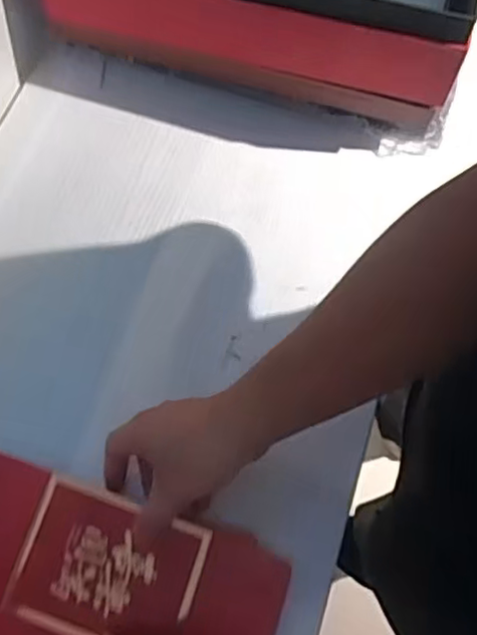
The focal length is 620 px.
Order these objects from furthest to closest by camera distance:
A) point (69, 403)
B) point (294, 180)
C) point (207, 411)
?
point (294, 180) → point (69, 403) → point (207, 411)

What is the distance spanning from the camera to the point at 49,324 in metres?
0.511

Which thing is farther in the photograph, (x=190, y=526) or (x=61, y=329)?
(x=61, y=329)

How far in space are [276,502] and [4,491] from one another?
200mm

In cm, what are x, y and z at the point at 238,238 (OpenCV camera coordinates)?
(-0.1, -7.2, 53.3)

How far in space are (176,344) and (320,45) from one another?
0.863ft

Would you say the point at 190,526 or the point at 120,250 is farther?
the point at 120,250

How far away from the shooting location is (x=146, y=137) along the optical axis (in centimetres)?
55.6

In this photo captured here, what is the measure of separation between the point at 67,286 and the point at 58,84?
0.703ft

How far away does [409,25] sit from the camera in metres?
0.419

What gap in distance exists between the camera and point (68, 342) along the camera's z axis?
20.07 inches

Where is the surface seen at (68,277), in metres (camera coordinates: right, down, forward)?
(-0.143, -0.037, 0.519)

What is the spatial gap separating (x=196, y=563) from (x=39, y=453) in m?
0.141

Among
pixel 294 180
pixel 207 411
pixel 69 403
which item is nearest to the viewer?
pixel 207 411

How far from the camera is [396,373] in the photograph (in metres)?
0.361

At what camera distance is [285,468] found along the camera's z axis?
51.0 centimetres

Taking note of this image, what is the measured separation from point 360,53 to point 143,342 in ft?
0.934

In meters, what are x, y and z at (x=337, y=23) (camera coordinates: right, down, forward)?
(0.073, -0.219, 0.438)

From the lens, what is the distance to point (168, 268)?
0.526 m

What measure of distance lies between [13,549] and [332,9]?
1.454ft

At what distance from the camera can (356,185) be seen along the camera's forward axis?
21.80 inches

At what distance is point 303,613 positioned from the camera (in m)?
0.474
